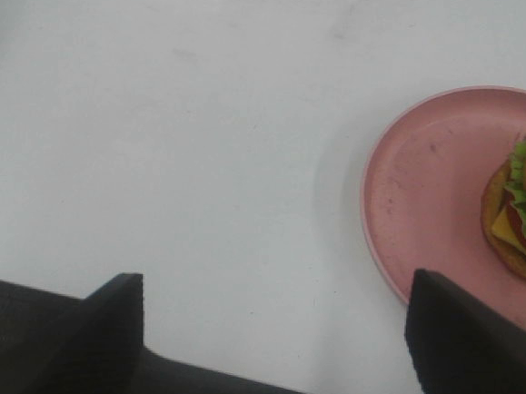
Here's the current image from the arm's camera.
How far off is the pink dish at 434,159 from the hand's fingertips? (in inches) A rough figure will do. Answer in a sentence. Measured at the fingertips, my distance to the pink dish at 434,159 is 11 inches.
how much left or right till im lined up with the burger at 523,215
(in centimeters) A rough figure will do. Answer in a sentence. Centering the tool tip on the burger at 523,215 calls for a sideways translation of 16 centimeters right.
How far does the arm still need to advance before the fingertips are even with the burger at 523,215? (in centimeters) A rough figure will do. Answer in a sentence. Counting only the direction the gripper points, the burger at 523,215 is ahead of the jaw tips by 15 centimeters.
